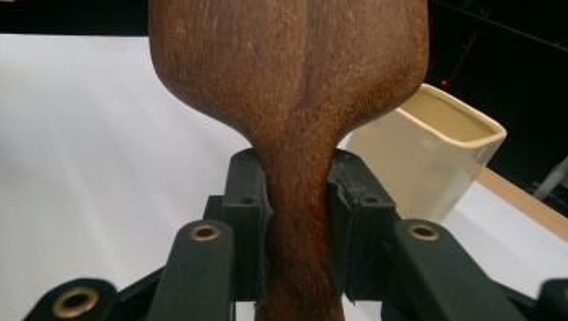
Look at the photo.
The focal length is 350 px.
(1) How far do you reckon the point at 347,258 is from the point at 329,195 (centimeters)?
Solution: 1.8 cm
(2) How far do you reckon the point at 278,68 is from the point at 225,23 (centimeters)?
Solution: 1.9 cm
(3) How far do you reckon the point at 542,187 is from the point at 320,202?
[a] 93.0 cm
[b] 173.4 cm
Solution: [b] 173.4 cm
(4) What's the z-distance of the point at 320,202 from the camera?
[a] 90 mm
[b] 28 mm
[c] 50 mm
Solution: [a] 90 mm
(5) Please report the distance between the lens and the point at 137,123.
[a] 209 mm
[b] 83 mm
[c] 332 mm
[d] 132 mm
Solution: [c] 332 mm
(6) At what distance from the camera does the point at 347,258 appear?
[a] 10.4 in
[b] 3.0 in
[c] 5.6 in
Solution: [b] 3.0 in
